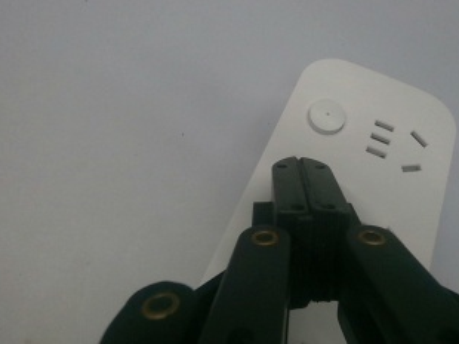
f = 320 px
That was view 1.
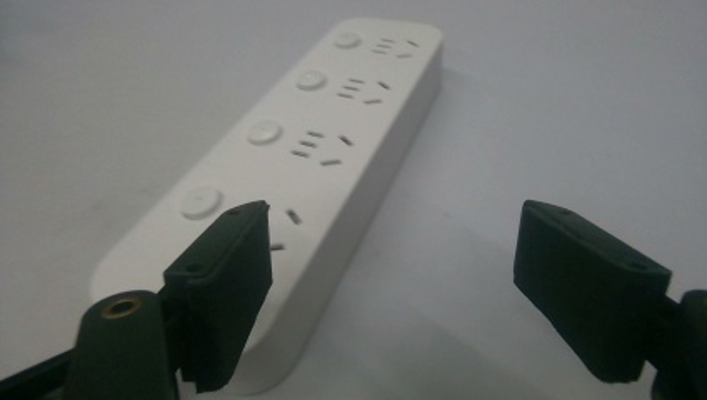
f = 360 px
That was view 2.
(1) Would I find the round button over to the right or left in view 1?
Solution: Right.
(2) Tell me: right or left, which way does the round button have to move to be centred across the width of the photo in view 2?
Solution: Right.
